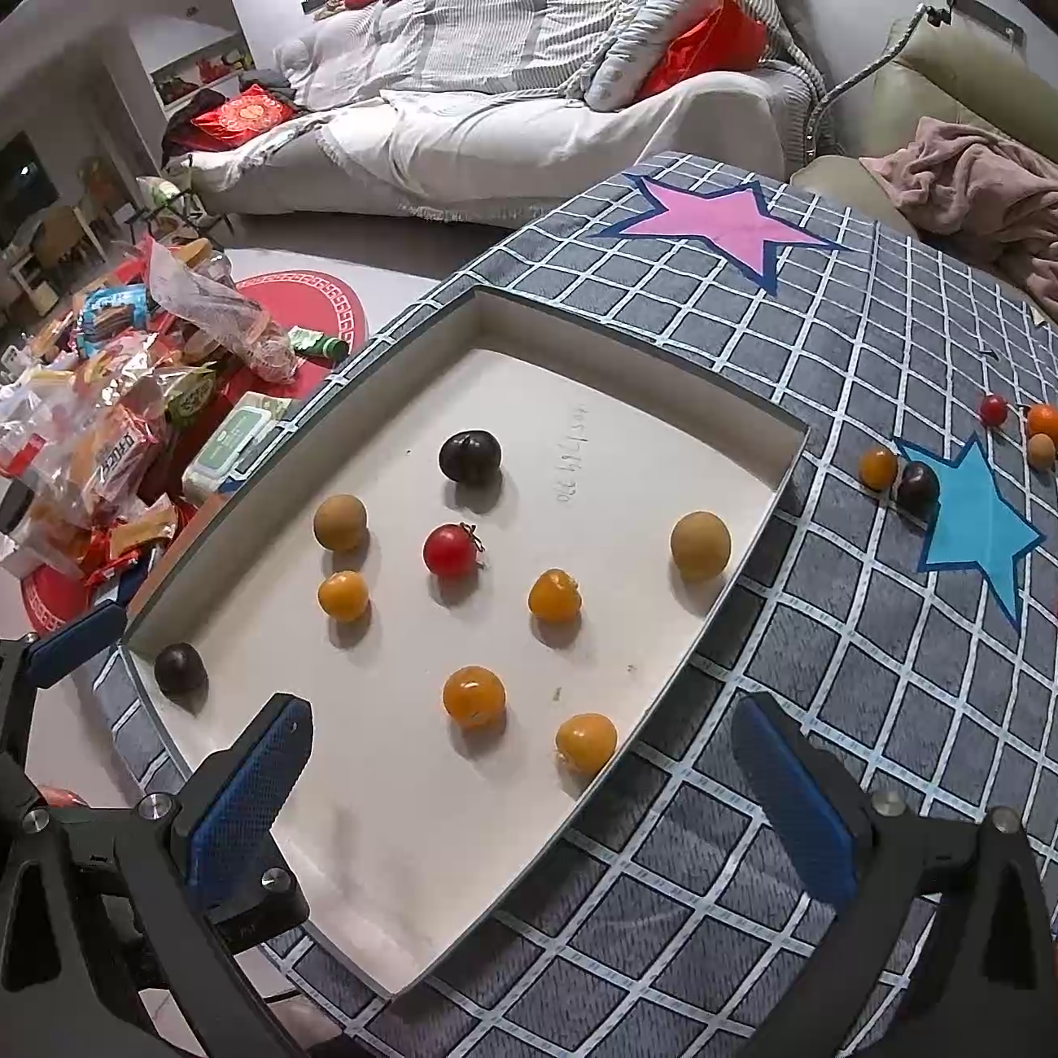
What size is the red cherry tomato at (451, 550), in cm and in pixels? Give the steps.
True size ≈ 2.4 cm
Edge pixels: (423, 550), (479, 550)
Size in pixels = 479 - 423 = 56 px
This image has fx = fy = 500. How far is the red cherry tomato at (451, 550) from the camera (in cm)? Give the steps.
Distance = focal length * true size / size in pixels = 500 * 2.4 / 56 = 21.4 cm
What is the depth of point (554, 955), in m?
0.146
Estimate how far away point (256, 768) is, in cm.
8.1
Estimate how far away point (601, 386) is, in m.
0.259
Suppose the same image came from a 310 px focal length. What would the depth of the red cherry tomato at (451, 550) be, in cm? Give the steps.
Distance = focal length * true size / size in pixels = 310 * 2.4 / 56 = 13.3 cm
